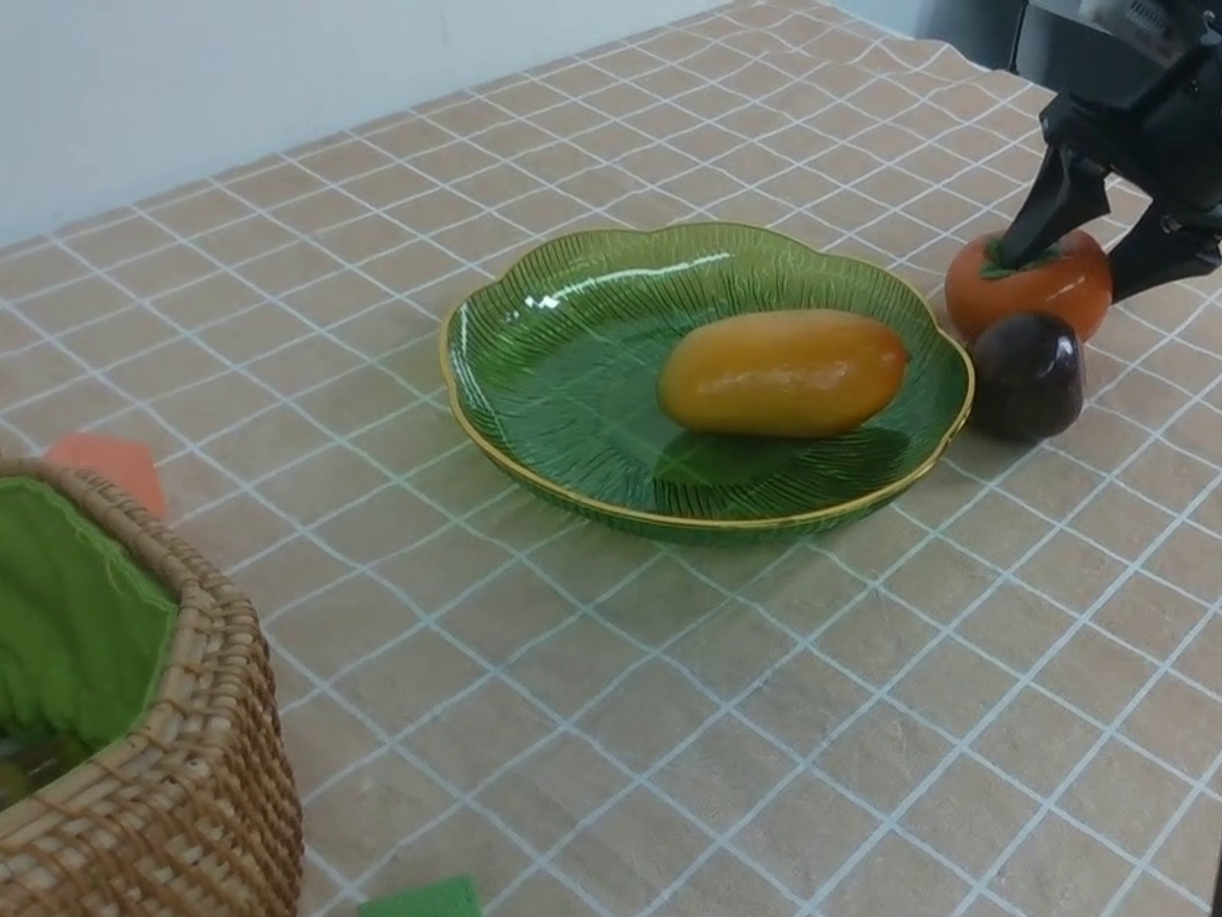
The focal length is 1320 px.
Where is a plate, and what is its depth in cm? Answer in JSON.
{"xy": [560, 338], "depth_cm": 67.7}
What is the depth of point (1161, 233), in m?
0.687
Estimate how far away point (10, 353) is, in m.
0.639
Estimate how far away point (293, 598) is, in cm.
53.9
